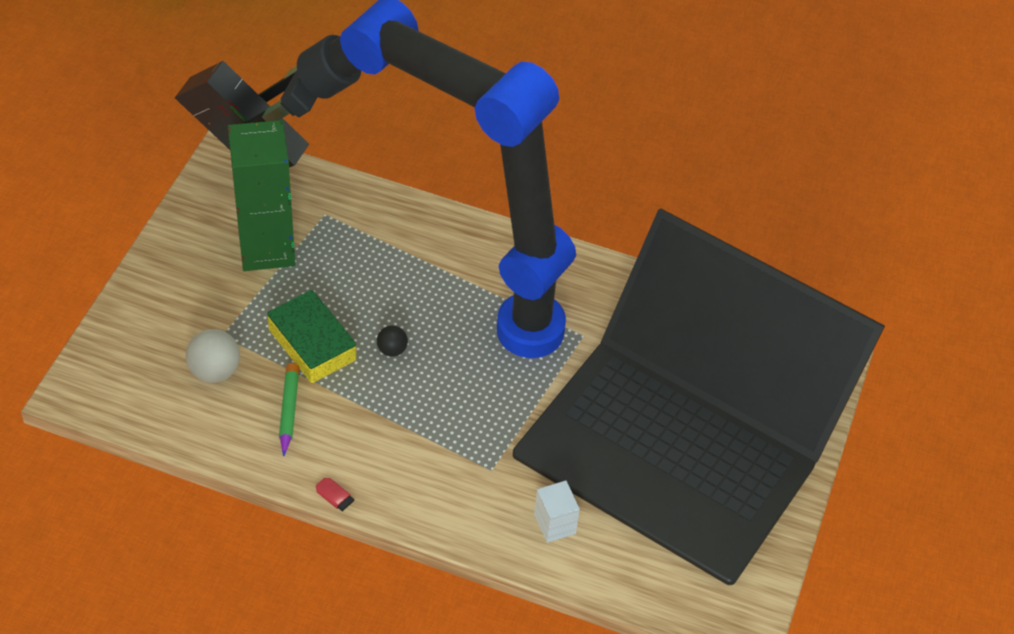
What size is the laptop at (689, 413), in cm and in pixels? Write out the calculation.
Physical size ~ 36.1 cm
Edge pixels: (624, 524), (776, 268)
Apparent size = sqrt((776 - 624)**2 + (524 - 268)**2) = 298 px
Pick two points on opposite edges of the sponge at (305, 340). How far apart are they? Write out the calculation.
Physical size ~ 7.5 cm
Edge pixels: (288, 354), (334, 317)
Apparent size = sqrt((334 - 288)**2 + (354 - 317)**2) = 59 px
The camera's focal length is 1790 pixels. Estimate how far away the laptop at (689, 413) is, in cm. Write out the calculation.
Distance from the camera = focal length * physical size / apparent size = 1790 * 36.1 / 298 = 216.8 cm
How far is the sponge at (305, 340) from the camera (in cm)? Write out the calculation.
Distance from the camera = focal length * physical size / apparent size = 1790 * 7.5 / 59 = 227.5 cm
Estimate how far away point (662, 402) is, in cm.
223.8
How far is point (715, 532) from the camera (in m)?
2.13
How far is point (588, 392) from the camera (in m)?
2.24
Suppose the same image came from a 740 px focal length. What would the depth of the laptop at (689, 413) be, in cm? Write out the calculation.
Distance from the camera = focal length * physical size / apparent size = 740 * 36.1 / 298 = 89.6 cm
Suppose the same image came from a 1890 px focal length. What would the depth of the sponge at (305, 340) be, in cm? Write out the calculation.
Distance from the camera = focal length * physical size / apparent size = 1890 * 7.5 / 59 = 240.3 cm
